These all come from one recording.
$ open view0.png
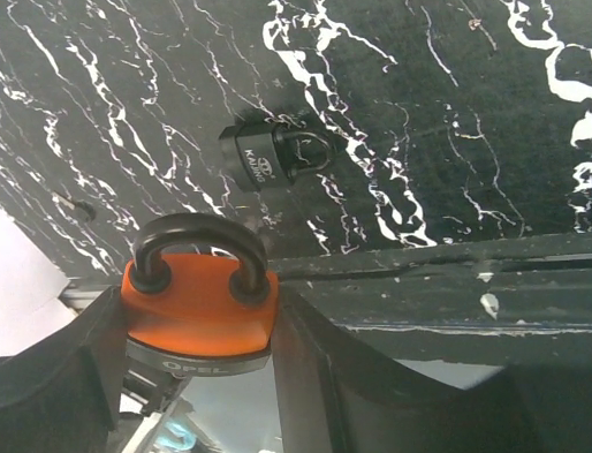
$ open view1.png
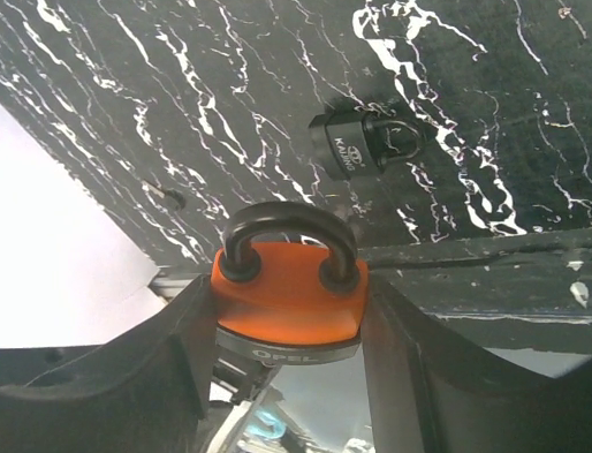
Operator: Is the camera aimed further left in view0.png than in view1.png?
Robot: no
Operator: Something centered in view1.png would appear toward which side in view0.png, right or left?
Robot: left
